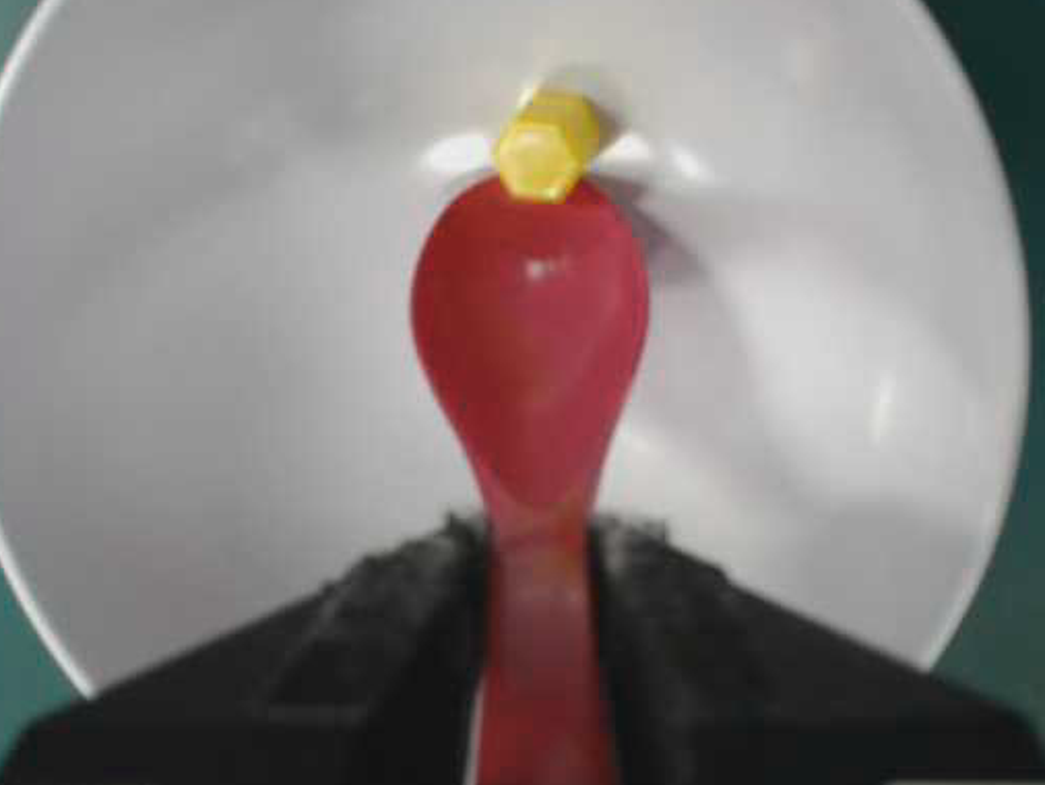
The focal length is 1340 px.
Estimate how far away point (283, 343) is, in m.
0.232
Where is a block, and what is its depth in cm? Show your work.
Position in the image: (552, 143)
Edge pixels: (513, 120), (582, 172)
Size in the image = √((582 − 513)² + (172 − 120)²) = 86 px
True size ≈ 1.3 cm
Depth = focal length × true size / size in the image = 1340 × 1.3 / 86 = 20.3 cm
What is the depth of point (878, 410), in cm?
19.1
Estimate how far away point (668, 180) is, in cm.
21.5
